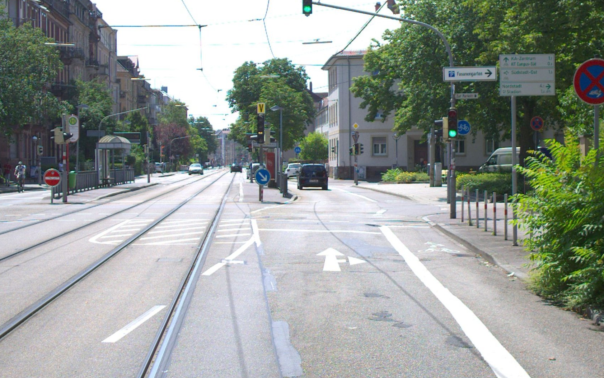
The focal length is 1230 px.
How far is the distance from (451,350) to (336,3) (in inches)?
985

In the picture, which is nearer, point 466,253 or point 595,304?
point 595,304

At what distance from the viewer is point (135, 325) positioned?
443 inches

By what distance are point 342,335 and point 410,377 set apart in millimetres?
1960

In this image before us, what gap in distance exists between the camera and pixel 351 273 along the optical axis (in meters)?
17.6

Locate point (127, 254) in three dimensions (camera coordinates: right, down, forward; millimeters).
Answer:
(-2850, 1061, 20077)

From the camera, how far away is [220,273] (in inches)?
654

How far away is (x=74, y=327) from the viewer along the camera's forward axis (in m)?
11.2

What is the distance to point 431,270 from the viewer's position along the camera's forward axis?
1885cm

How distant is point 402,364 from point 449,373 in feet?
1.52

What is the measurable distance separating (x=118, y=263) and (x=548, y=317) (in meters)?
7.61

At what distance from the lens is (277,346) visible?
10.3 m

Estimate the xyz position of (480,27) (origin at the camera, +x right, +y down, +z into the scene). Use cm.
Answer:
(743, -667, 5123)

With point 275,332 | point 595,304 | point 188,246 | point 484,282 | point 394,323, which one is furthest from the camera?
point 188,246

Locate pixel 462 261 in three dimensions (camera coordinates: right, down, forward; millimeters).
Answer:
(2669, 1198, 20380)

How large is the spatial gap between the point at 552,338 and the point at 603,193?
3.49 metres

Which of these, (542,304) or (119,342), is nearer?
(119,342)

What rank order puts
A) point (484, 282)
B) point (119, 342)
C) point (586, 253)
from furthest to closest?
point (484, 282) → point (586, 253) → point (119, 342)

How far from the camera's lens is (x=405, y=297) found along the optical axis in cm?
1444

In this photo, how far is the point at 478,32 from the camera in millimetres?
51165

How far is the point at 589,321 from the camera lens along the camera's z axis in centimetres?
1290

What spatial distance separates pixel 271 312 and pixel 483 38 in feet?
131
